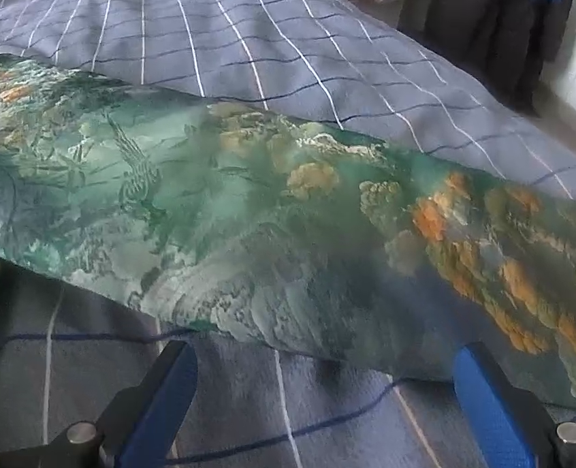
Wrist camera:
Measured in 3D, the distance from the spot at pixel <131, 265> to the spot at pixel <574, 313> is 0.196 metres.
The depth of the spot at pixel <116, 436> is 0.070 metres.
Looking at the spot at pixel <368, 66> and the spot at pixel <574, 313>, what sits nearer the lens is the spot at pixel <574, 313>.
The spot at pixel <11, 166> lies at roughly 0.192 metres from the camera.
